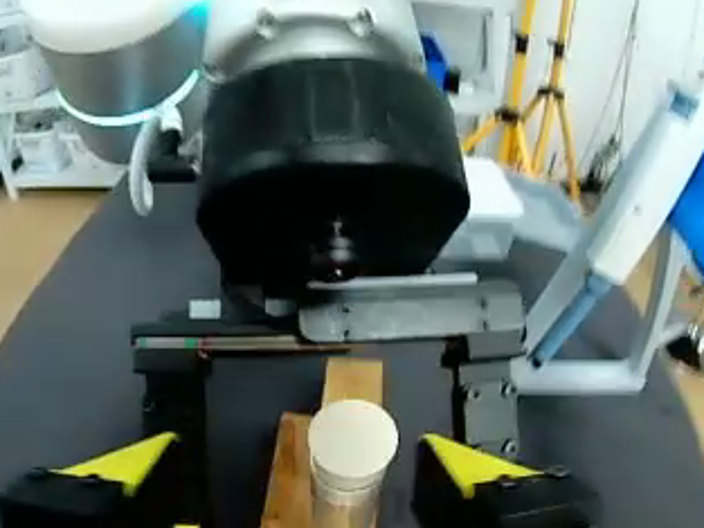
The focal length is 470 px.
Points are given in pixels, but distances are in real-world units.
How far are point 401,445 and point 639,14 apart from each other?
2559 mm

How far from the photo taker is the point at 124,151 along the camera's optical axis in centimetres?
28.6

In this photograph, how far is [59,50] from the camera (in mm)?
190

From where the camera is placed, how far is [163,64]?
8.89 inches

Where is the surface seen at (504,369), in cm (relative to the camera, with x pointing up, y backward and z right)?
(-3.6, -15.6, 5.4)

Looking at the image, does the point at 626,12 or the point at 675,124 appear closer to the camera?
the point at 675,124

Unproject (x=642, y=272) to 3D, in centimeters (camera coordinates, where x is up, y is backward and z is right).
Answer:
(-3.6, -188.6, 133.5)

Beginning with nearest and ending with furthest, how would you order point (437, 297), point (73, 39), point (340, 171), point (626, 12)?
point (340, 171), point (437, 297), point (73, 39), point (626, 12)

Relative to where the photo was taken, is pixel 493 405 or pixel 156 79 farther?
pixel 156 79

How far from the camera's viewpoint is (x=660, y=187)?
0.22 m

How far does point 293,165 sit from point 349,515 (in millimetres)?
106

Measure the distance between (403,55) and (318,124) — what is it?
0.10m

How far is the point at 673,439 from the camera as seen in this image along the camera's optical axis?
1.122 ft

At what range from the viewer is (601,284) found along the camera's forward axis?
0.858 feet

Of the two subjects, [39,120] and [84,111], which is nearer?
[84,111]

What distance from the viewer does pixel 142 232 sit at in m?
0.55

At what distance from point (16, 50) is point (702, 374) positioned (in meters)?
3.61

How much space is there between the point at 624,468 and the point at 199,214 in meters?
0.39

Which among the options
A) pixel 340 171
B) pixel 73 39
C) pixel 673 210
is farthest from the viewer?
pixel 673 210

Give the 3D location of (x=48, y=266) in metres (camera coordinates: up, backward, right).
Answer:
(-0.005, -1.649, -1.227)

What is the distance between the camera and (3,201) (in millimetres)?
2024

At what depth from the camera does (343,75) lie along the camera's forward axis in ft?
0.31

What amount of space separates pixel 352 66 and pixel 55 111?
8.585ft
